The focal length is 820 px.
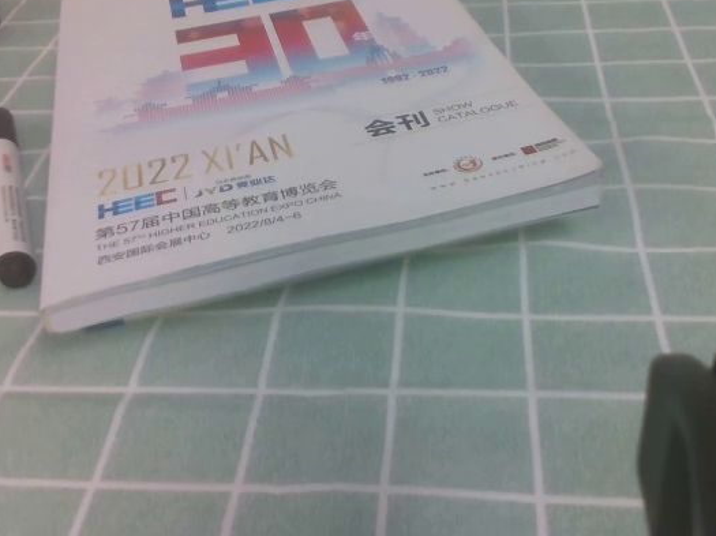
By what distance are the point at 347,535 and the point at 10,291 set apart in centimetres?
17.8

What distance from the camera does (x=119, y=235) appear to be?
0.311 metres

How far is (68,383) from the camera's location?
0.289 meters

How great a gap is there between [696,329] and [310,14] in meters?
0.259

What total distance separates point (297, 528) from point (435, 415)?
5.7 cm

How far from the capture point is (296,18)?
433 millimetres

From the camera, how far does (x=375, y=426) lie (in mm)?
262

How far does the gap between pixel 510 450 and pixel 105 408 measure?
0.439ft

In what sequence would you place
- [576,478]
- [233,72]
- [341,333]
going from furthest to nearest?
[233,72] → [341,333] → [576,478]

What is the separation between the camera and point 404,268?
0.320m

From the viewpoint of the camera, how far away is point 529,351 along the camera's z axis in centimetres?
28.2

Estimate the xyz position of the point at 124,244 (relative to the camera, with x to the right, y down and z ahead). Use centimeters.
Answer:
(-8.6, -0.9, 30.7)

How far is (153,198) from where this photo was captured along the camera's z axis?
1.069ft

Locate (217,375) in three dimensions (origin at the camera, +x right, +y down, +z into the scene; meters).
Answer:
(-0.048, 0.037, 0.285)

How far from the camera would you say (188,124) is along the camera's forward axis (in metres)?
0.367

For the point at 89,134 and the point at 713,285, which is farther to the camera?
the point at 89,134

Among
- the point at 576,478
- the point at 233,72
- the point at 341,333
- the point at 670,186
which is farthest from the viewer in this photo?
the point at 233,72

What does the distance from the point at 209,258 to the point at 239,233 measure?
1.6cm

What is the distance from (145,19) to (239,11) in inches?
2.03

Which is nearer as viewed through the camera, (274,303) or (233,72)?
(274,303)

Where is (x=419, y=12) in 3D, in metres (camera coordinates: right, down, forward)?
(0.032, -0.132, 0.426)

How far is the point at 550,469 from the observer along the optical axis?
0.798 feet

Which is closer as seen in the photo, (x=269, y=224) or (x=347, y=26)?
(x=269, y=224)
